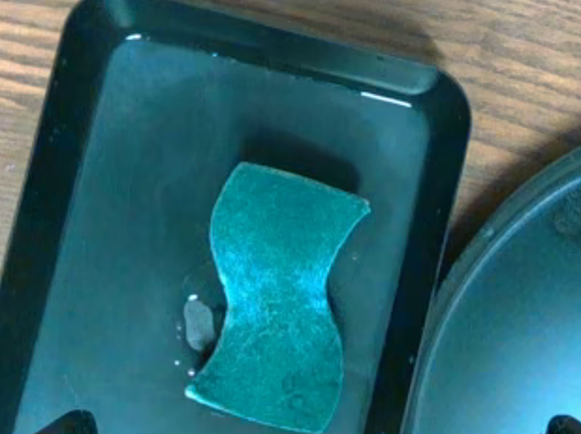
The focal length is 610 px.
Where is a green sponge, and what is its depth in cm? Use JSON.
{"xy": [275, 294], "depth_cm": 28.1}
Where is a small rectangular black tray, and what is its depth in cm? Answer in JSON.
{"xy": [55, 194], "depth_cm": 29.1}
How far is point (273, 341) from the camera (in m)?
0.281
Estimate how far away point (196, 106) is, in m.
0.309
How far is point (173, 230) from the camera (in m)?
0.306
